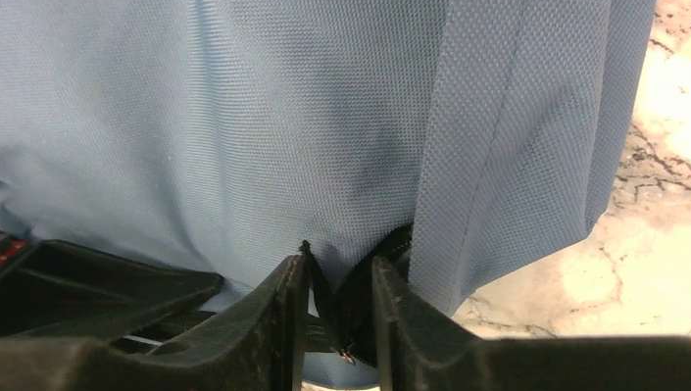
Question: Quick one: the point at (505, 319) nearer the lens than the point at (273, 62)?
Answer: No.

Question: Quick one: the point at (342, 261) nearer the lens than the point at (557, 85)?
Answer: No.

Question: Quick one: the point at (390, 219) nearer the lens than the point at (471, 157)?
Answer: No.

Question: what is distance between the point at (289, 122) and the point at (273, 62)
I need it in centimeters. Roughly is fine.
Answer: About 2 cm.

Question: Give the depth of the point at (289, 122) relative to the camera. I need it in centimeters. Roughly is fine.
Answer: About 13 cm.

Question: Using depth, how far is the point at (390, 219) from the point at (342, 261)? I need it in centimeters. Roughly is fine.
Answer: About 2 cm.

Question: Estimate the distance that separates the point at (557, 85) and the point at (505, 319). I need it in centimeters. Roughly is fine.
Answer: About 11 cm.

